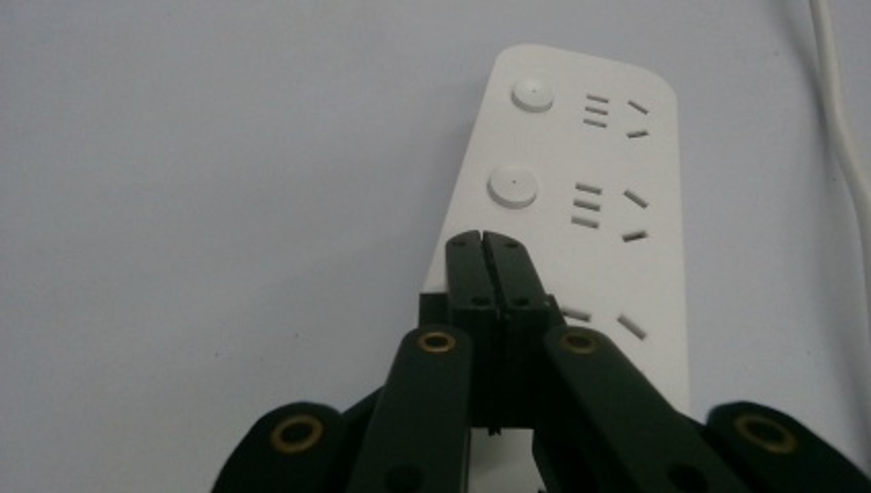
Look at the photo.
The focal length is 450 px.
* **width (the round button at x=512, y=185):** 15 millimetres
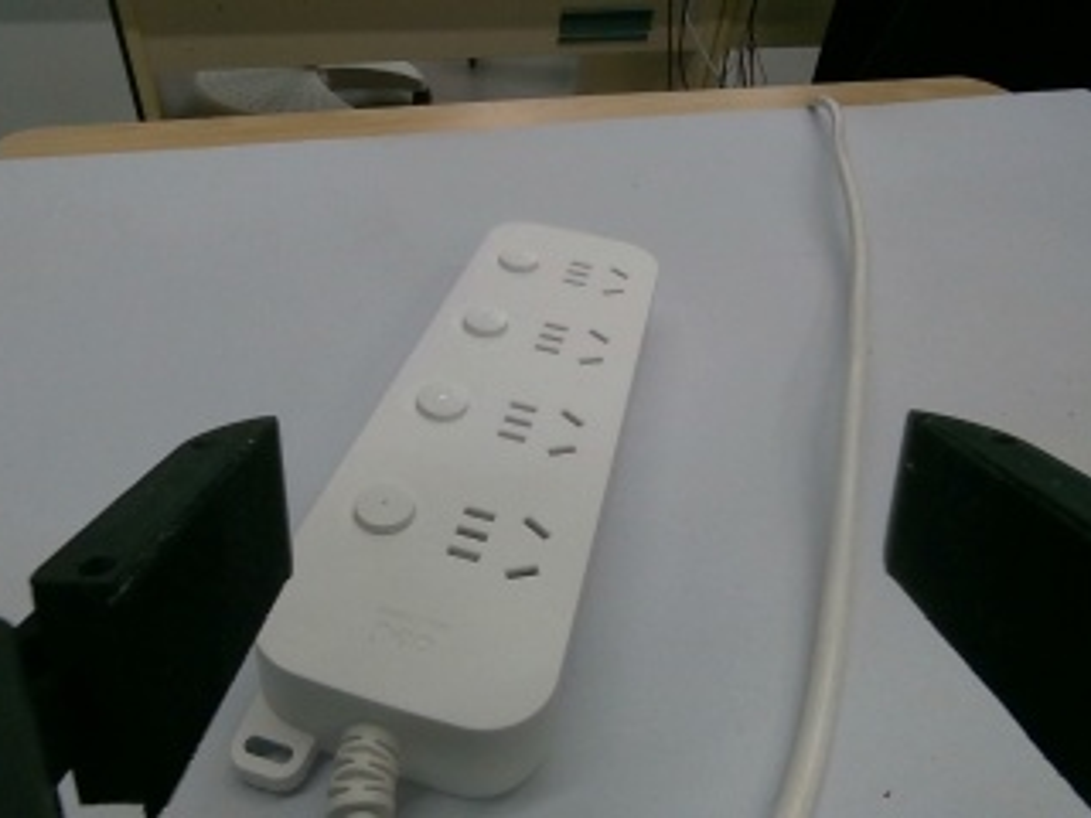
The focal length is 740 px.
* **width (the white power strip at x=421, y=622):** 65 millimetres
